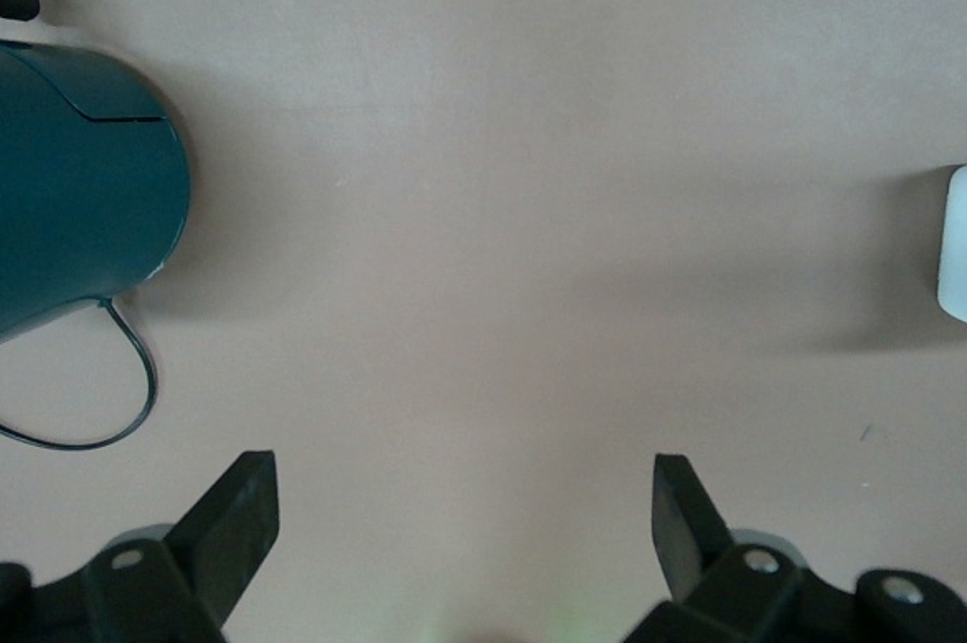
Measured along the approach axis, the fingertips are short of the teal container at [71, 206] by 11 in.
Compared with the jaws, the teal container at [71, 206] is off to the left.
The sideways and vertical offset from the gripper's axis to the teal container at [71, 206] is 11 in to the left and 3 in up.
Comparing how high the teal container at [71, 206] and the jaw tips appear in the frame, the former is higher.
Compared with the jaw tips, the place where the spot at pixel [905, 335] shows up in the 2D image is higher.
